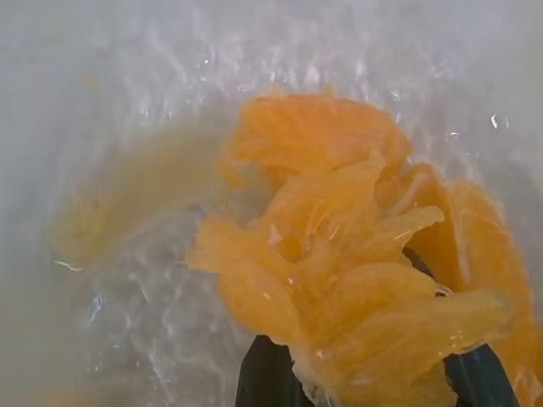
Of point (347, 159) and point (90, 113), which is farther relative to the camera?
point (90, 113)

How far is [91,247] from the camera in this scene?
104 mm

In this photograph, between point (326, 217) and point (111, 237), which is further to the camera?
point (111, 237)

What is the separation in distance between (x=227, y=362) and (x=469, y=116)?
0.260ft

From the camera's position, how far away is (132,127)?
0.362 feet

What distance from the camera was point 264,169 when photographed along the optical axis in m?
0.087

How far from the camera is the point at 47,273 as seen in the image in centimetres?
10.2

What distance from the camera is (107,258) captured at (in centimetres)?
10.2

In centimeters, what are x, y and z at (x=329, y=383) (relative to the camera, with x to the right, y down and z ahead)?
(0.7, 2.2, 5.9)

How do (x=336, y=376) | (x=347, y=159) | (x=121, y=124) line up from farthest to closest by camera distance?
(x=121, y=124)
(x=347, y=159)
(x=336, y=376)

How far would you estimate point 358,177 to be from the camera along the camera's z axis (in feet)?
0.253

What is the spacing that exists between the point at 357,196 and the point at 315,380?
1.14 inches

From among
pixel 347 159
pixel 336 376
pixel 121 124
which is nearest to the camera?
pixel 336 376

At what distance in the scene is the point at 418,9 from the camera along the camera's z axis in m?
0.120

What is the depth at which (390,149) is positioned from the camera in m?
0.092

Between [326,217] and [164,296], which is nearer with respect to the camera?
[326,217]

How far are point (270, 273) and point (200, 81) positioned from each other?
0.063 m

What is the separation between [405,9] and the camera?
0.120m

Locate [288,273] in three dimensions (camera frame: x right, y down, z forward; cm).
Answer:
(0.2, 0.9, 6.5)

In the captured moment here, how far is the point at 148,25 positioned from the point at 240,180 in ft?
0.161

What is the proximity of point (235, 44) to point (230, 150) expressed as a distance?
36mm

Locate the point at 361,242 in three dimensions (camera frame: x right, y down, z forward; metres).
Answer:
(0.013, 0.006, 0.071)
